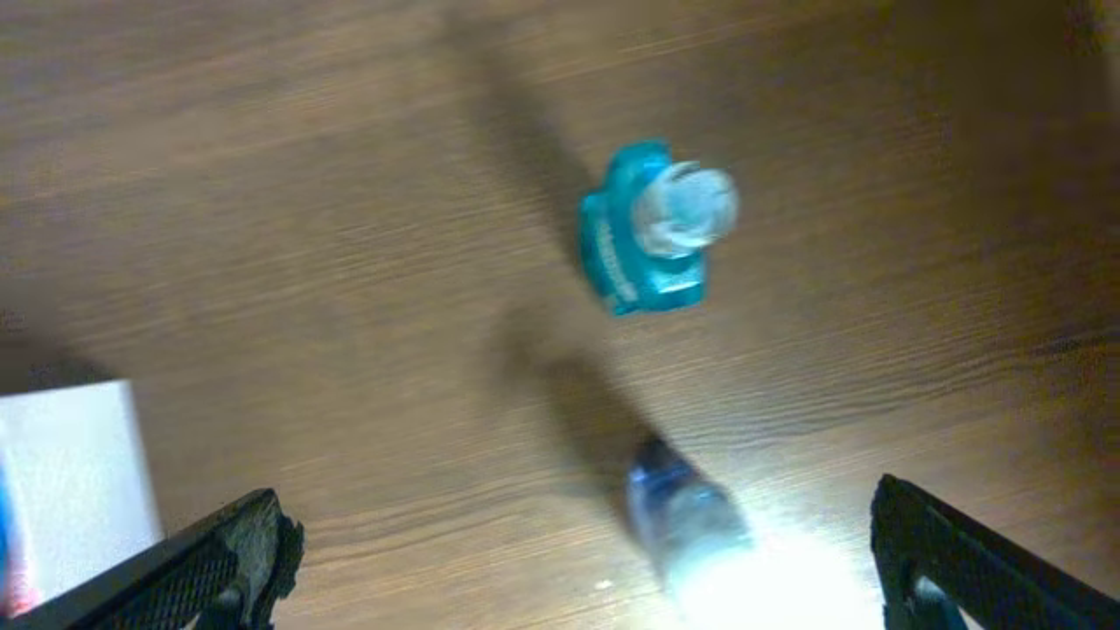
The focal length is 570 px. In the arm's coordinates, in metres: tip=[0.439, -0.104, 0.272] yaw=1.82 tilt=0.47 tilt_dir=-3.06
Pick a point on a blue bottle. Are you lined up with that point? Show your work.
Blue bottle: at (658, 212)
Going straight down, the gripper lands at: (522, 381)
Error right in the image: about 0.049 m
Error up in the image: about 0.078 m
Image right, in the arm's axes = (cos(yaw), sin(yaw)) = (cos(1.82), sin(1.82)) = (-0.247, 0.969)
Image up, in the arm's axes = (-sin(yaw), cos(yaw)) = (-0.969, -0.247)
Move = error right * image right + error up * image up = 0.049 * (-0.247, 0.969) + 0.078 * (-0.969, -0.247) = (-0.088, 0.028) m
Goal = tip + move = (0.439, -0.104) + (-0.088, 0.028) = (0.351, -0.076) m
Length of the move = sqrt((-0.088)^2 + 0.028^2) = 0.092 m
Lined up (within 0.02 m)? 0.092 >= 0.02, so no
